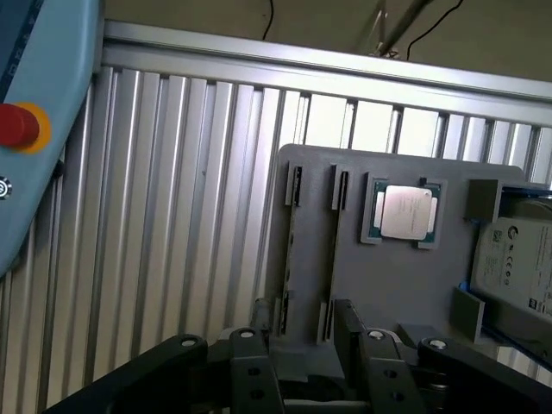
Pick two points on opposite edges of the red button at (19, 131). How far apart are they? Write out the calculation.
Actual size ≈ 2.6 cm
Edge pixels: (19, 107), (19, 146)
Size in the image = 146 − 107 = 39 px
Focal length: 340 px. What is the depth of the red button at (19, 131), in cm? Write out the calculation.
Distance = focal length × actual size / size in the image = 340 × 2.6 / 39 = 22.7 cm
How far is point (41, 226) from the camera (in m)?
0.30
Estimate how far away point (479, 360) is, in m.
0.09
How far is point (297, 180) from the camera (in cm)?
26.6
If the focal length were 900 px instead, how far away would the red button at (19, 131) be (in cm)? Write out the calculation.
Distance = focal length × actual size / size in the image = 900 × 2.6 / 39 = 60.0 cm
